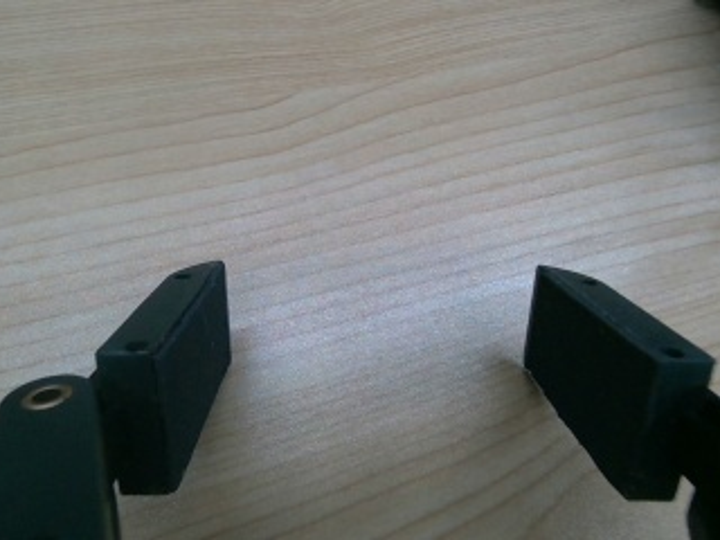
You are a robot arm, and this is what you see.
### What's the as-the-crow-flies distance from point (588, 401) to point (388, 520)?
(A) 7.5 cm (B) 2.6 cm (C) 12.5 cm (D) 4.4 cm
(D) 4.4 cm

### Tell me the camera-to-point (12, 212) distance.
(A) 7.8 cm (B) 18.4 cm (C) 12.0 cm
(C) 12.0 cm

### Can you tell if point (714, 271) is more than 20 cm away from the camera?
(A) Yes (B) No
(B) No

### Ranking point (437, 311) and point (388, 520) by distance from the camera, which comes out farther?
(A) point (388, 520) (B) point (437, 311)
(B) point (437, 311)

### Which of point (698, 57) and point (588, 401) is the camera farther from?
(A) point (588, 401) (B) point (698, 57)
(B) point (698, 57)

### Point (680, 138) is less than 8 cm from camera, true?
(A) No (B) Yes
(A) No

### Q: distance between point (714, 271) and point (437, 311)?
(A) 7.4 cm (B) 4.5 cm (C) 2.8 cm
(A) 7.4 cm

